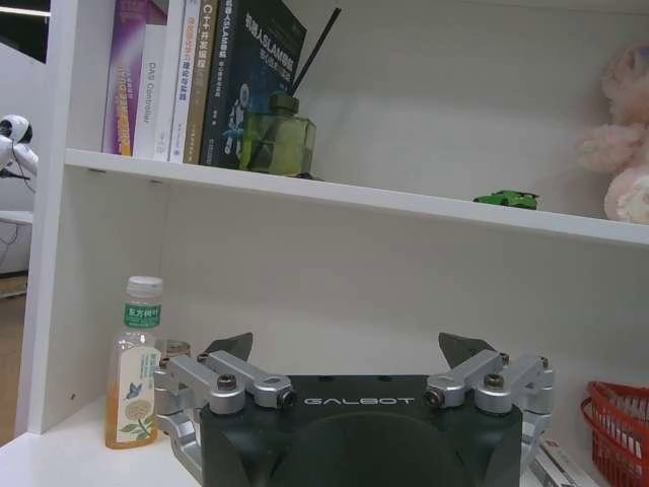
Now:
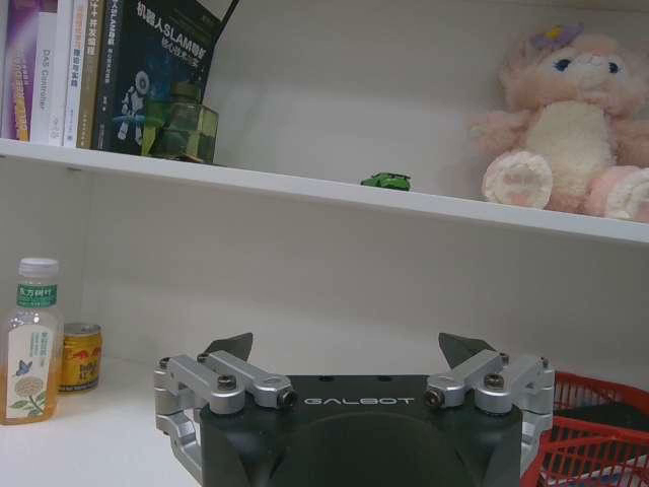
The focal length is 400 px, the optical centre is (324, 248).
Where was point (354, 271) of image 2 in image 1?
[442, 286]
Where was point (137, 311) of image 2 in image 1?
[214, 326]
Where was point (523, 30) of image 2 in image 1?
[625, 40]
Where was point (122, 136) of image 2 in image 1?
[227, 151]
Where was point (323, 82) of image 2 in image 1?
[413, 93]
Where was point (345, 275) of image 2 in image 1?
[433, 290]
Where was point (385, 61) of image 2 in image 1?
[478, 72]
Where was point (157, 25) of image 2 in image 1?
[258, 36]
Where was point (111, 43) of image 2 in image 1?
[222, 55]
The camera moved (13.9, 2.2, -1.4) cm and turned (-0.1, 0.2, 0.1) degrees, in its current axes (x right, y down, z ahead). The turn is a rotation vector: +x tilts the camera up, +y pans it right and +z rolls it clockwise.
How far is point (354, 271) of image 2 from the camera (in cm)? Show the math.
Match in image 1: (442, 286)
Lens distortion: small
Corrected for the turn = (442, 286) rotated by (0.1, -0.2, -0.1) degrees = (441, 285)
Disparity in x = 441 − 354 = 87 px
Pixels from centre = 441 − 324 = 117 px
Depth = (focal length × move right − pixels from centre × move ahead) ÷ disparity = (400 × 13.9 − 117 × (-1.4)) ÷ 87 = (5560 − (-163.8)) ÷ 87 = 5723.8 ÷ 87 = 65.8 cm
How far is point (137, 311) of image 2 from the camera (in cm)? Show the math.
Match in image 1: (214, 326)
Lens distortion: small
Corrected for the turn = (214, 326) rotated by (0.1, -0.2, -0.1) degrees = (213, 326)
Disparity in x = 213 − 137 = 76 px
Pixels from centre = 213 − 324 = -111 px
Depth = (focal length × move right − pixels from centre × move ahead) ÷ disparity = (400 × 13.9 − (-111) × (-1.4)) ÷ 76 = (5560 − 155.4) ÷ 76 = 5404.6 ÷ 76 = 71.1 cm
